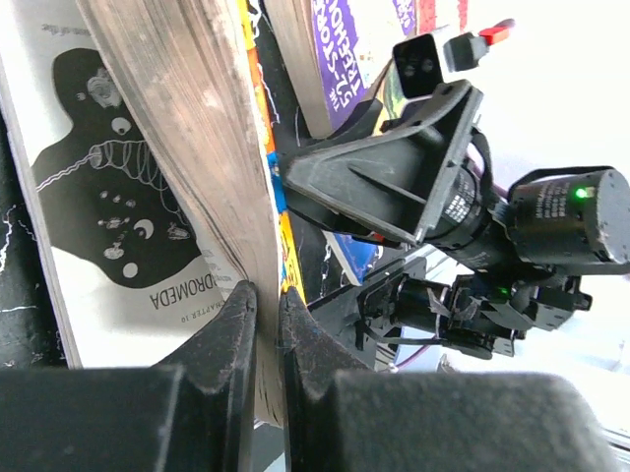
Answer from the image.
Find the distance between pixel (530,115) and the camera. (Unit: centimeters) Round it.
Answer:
70
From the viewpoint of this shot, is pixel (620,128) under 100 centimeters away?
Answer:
Yes
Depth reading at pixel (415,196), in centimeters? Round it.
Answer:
24
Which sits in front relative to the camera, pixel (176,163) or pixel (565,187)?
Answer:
pixel (176,163)
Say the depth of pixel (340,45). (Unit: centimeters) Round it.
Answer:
32
